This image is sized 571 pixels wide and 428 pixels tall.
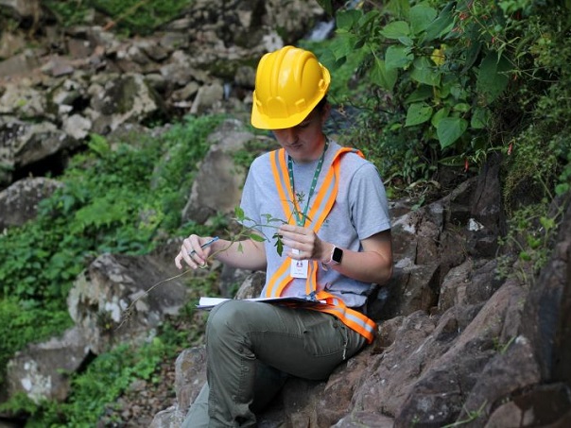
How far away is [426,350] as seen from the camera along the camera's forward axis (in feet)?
11.0

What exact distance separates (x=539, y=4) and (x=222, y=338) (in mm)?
1678

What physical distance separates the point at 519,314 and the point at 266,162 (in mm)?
1495

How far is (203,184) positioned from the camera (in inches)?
302

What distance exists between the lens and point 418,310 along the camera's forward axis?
3.99 meters

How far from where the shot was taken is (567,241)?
8.64ft

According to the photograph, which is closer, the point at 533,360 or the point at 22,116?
the point at 533,360

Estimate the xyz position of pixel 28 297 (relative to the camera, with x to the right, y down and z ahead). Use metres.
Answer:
(-2.29, 0.74, 8.06)

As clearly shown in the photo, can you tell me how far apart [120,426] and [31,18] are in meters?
6.60

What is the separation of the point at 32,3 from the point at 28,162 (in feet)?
8.81

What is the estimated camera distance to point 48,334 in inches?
297

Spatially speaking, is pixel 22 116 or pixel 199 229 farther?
pixel 22 116

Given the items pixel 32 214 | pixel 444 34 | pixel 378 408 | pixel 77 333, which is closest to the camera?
pixel 378 408

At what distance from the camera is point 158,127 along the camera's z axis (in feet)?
32.5

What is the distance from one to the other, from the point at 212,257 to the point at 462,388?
128 centimetres

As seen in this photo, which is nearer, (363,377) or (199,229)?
(363,377)

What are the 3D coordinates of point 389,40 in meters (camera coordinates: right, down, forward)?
(0.62, -1.04, 5.35)

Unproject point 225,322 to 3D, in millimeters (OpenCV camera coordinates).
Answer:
(-231, 419, 3463)

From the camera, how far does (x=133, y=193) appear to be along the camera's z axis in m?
8.72

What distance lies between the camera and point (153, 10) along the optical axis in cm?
1174

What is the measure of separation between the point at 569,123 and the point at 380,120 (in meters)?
2.42

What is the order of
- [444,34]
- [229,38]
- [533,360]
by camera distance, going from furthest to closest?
[229,38], [444,34], [533,360]

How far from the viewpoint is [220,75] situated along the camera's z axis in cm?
1079
